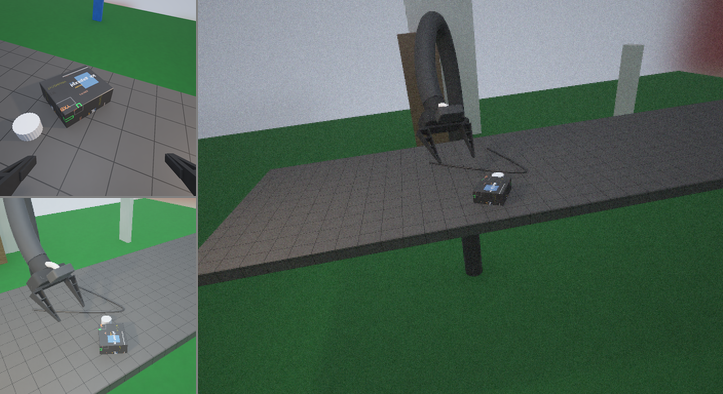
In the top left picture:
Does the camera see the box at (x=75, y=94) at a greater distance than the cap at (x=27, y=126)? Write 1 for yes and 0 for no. 1
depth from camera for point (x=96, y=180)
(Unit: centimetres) 14
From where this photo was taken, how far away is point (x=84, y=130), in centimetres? 17
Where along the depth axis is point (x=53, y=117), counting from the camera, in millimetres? 184
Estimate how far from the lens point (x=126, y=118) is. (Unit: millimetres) 195
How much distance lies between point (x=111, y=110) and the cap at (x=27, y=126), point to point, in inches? 5
